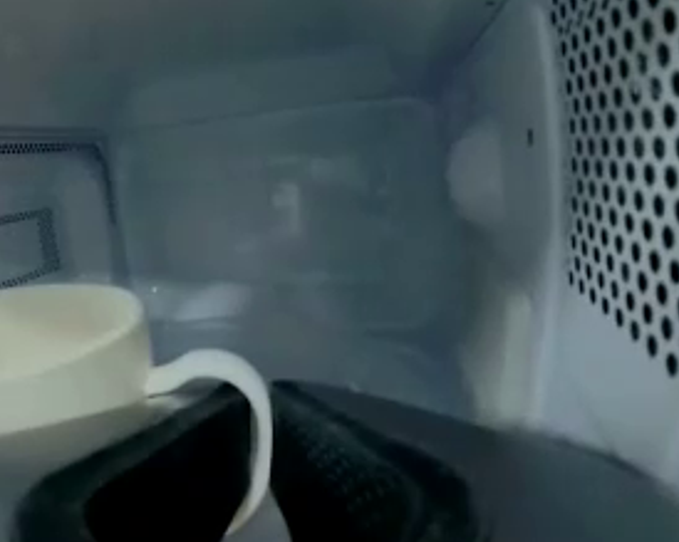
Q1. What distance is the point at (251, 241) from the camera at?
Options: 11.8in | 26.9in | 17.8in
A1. 11.8in

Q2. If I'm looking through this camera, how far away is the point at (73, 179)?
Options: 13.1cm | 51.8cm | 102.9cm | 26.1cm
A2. 26.1cm

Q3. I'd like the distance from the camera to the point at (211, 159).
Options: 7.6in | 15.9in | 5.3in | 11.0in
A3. 11.0in

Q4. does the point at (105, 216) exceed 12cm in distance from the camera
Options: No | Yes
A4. Yes

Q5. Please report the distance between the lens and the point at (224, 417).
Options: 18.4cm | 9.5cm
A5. 9.5cm

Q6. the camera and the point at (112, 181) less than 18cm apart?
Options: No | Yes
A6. No

